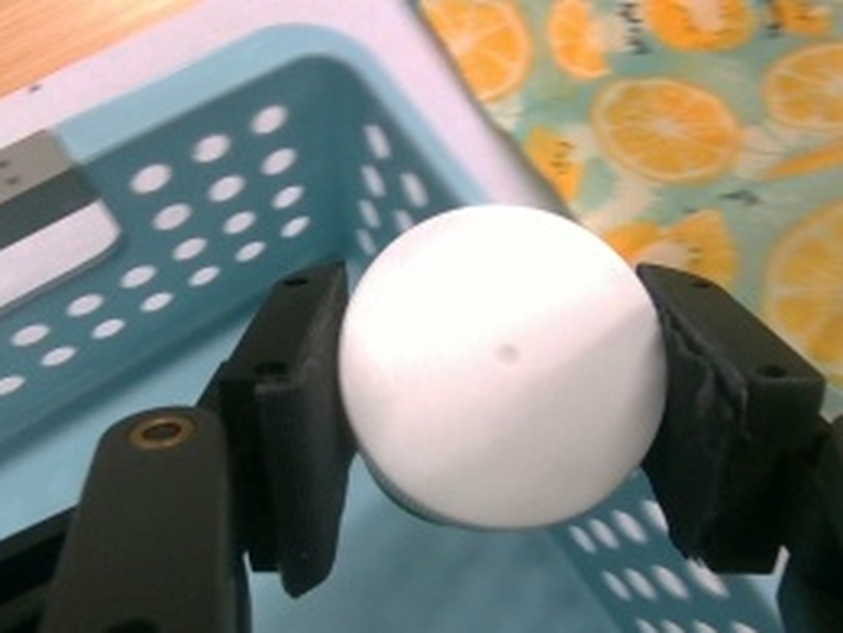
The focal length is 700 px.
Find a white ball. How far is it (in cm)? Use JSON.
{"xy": [502, 356], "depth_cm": 7.9}
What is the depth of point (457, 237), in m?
0.086
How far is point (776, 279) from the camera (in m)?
0.191
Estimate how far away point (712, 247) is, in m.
0.201
